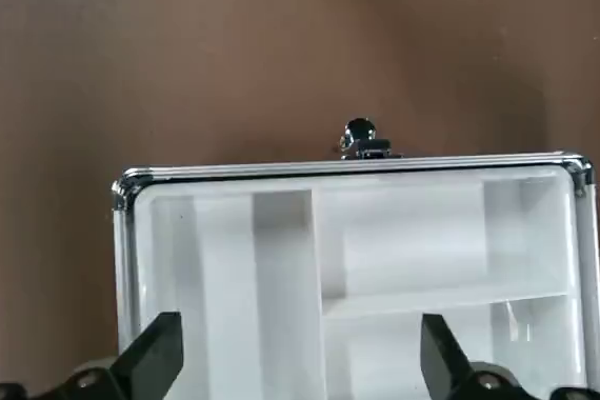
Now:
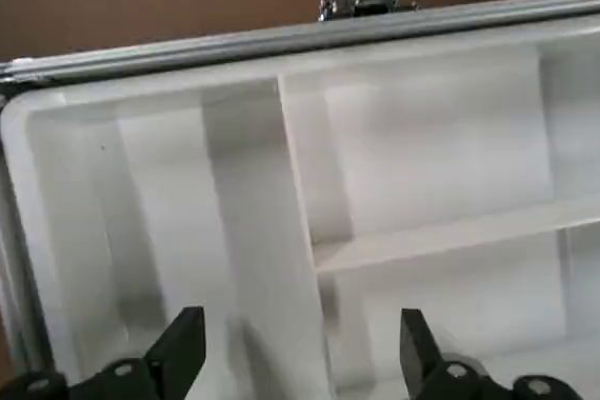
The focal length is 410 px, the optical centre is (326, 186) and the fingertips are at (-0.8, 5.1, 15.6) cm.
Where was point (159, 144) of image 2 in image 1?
[220, 220]
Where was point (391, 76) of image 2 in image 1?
[388, 192]
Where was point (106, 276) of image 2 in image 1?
[172, 301]
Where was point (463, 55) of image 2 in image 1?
[437, 184]
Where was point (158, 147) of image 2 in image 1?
[219, 222]
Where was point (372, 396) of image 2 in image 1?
out of view
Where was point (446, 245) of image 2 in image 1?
[414, 307]
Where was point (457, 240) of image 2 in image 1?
[419, 305]
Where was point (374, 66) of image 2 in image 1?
[378, 186]
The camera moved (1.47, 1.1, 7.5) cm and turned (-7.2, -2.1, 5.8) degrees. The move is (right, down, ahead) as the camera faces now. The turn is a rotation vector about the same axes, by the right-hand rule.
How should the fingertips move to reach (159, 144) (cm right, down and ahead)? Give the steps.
In image 1: (220, 220)
Lens distortion: small
Without the rotation = (220, 220) rotated by (7.2, 2.1, -5.8) degrees = (238, 178)
Parallax in x = 238 - 159 = 79 px
Pixels from centre = 238 - 326 = -88 px
Depth = (focal length * move right - pixels from centre * move ahead) / parallax = (410 * 1.47 - (-88) * 7.5) / 79 = (602.7 - (-660)) / 79 = 1262.7 / 79 = 16.0 cm
Right of the camera = (x - centre x) * depth / focal length = (159 - 326) * 16.0 / 410 = -6.5 cm
Down from the camera = (y - centre y) * depth / focal length = (144 - 186) * 16.0 / 410 = -1.6 cm
Offset = (right, down, depth) - fingertips = (-6.5, -1.6, 16.0) - (-0.8, 5.1, 15.6) = (-5.7, -6.7, 0.4) cm
If I closed now, would that point be between the fingertips? no
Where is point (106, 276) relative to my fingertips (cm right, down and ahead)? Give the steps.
In image 1: (172, 301)
Lens distortion: small
Without the rotation = (172, 301) rotated by (7.2, 2.1, -5.8) degrees = (202, 260)
Parallax in x = 202 - 106 = 96 px
Pixels from centre = 202 - 326 = -124 px
Depth = (focal length * move right - pixels from centre * move ahead) / parallax = (410 * 1.47 - (-124) * 7.5) / 96 = (602.7 - (-930)) / 96 = 1532.7 / 96 = 16.0 cm
Right of the camera = (x - centre x) * depth / focal length = (106 - 326) * 16.0 / 410 = -8.6 cm
Down from the camera = (y - centre y) * depth / focal length = (276 - 186) * 16.0 / 410 = 3.5 cm
Offset = (right, down, depth) - fingertips = (-8.6, 3.5, 16.0) - (-0.8, 5.1, 15.6) = (-7.8, -1.6, 0.4) cm
If I closed now, would that point be between the fingertips? no
